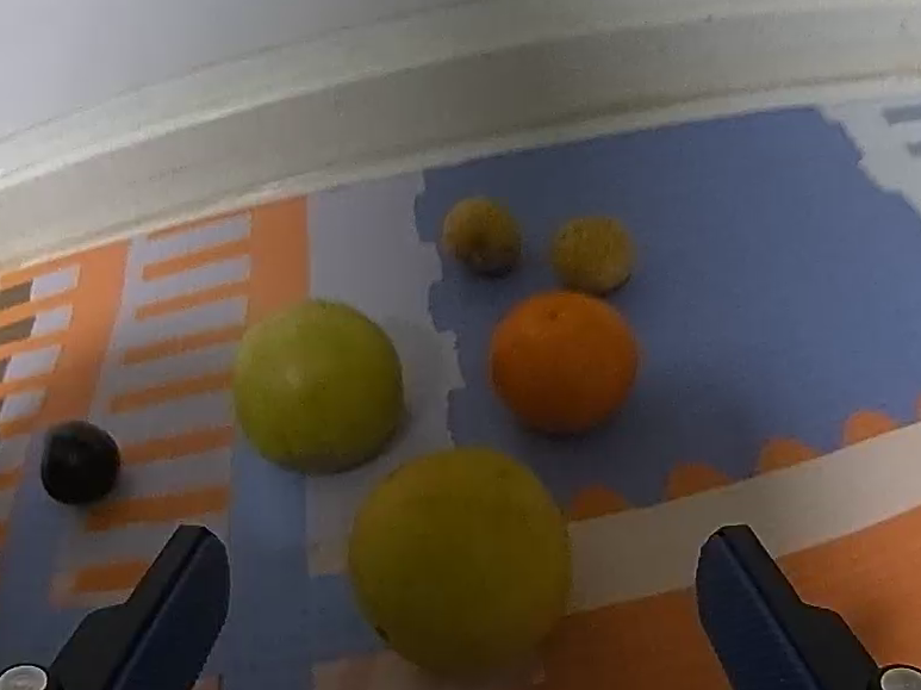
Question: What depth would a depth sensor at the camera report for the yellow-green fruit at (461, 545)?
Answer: 137 mm

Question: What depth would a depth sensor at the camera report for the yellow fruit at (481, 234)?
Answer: 247 mm

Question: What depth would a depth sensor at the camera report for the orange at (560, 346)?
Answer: 188 mm

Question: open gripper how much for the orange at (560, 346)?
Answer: 39 mm

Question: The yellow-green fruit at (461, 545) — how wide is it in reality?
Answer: 45 mm

